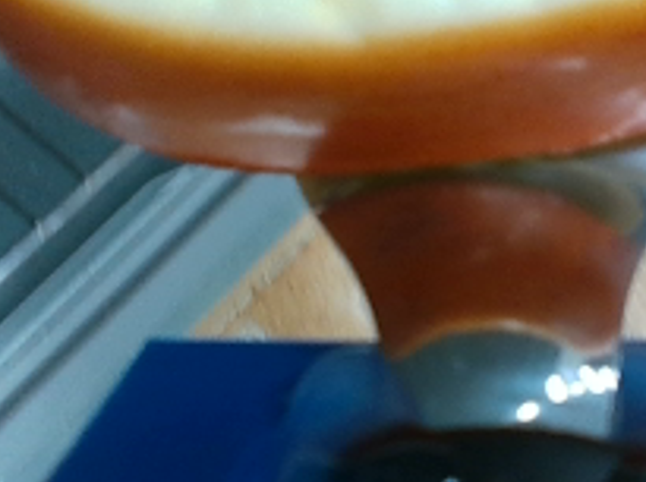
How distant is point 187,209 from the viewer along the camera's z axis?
0.32 m

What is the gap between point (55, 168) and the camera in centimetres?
27.5

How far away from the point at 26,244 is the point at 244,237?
0.277 ft

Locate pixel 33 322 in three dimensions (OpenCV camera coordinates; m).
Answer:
(-0.090, 0.026, 0.308)

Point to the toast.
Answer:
(379, 29)

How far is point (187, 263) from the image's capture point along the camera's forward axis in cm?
33.0

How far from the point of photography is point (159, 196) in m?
0.32

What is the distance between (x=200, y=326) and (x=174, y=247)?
32 mm

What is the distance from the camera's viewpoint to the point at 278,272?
0.40 metres

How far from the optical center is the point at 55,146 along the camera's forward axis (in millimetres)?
275

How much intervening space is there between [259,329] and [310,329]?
0.02m

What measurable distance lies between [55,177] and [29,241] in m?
0.02

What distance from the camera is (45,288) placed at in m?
0.30

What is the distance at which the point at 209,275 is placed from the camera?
332 millimetres

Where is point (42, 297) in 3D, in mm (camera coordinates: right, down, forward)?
(-85, 17, 303)
